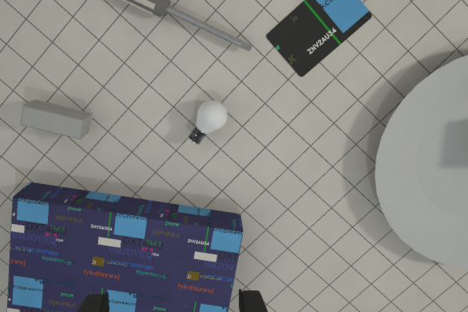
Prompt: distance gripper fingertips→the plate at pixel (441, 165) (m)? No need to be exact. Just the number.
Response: 0.36

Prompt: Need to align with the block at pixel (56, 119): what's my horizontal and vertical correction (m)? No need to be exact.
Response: left 0.12, then up 0.02

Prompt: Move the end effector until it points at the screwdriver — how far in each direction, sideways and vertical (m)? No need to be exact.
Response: left 0.03, then up 0.12

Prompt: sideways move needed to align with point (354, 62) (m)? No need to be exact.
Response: right 0.16

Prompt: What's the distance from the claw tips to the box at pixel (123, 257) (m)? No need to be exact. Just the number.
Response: 0.27

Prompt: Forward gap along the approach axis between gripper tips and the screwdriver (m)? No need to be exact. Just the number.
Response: 0.25

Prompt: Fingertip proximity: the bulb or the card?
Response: bulb

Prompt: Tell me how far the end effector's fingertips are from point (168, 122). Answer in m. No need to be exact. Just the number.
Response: 0.27

